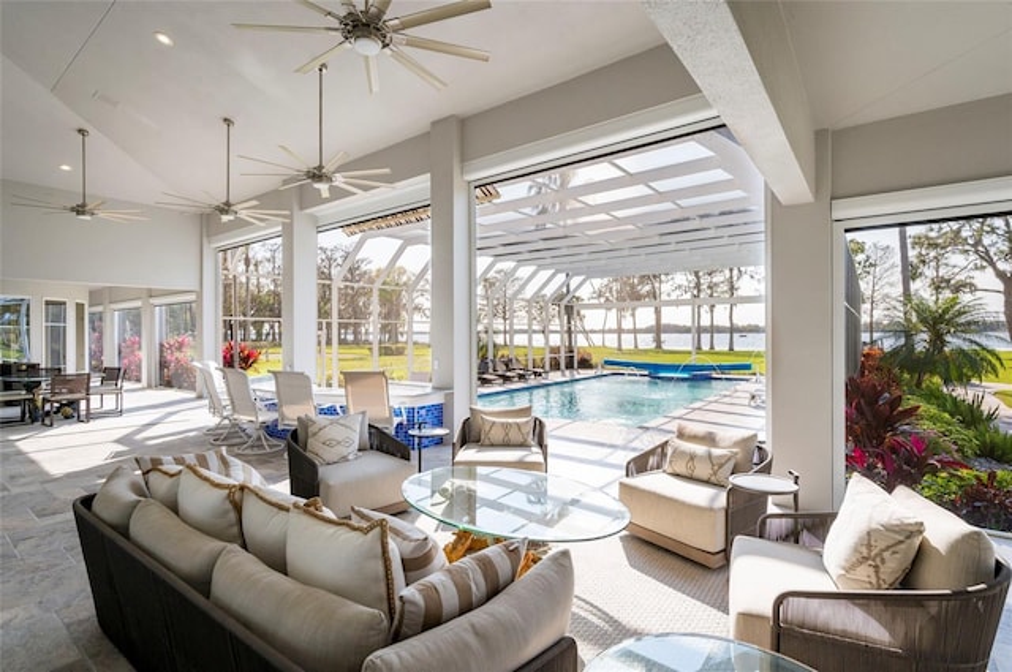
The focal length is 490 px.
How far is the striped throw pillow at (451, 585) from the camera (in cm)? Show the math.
Edge pixels: (397, 616), (525, 552)
True span ≈ 38.3 cm
Apparent span = √((525 − 397)² + (616 − 552)²) = 143 px
Depth = focal length × true span ÷ apparent span = 490 × 38.3 ÷ 143 = 131.2 cm
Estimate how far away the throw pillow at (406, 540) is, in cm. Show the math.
Edge pixels: (354, 507), (416, 581)
True span ≈ 31.8 cm
Apparent span = √((416 − 354)² + (581 − 507)²) = 97 px
Depth = focal length × true span ÷ apparent span = 490 × 31.8 ÷ 97 = 160.6 cm
